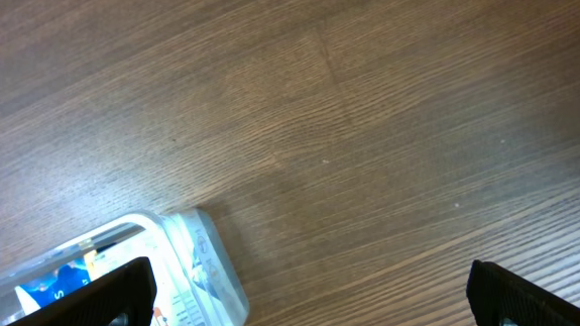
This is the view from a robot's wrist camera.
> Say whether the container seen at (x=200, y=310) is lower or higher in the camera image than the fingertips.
lower
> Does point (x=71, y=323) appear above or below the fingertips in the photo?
below
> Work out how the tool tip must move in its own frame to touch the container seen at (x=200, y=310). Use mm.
92 mm to the left, 141 mm down, 104 mm forward
